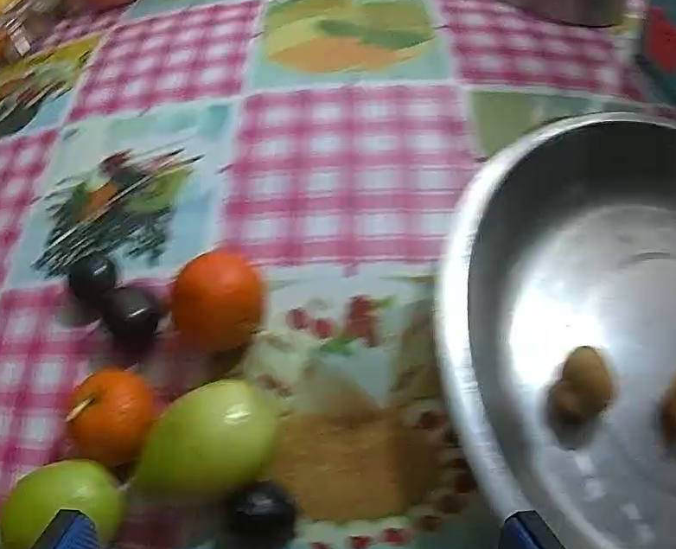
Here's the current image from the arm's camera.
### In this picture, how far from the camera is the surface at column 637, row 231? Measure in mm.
224

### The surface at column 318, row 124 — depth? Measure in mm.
274

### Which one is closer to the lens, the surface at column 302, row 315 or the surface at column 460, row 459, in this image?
surface at column 460, row 459

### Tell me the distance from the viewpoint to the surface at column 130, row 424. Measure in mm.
172

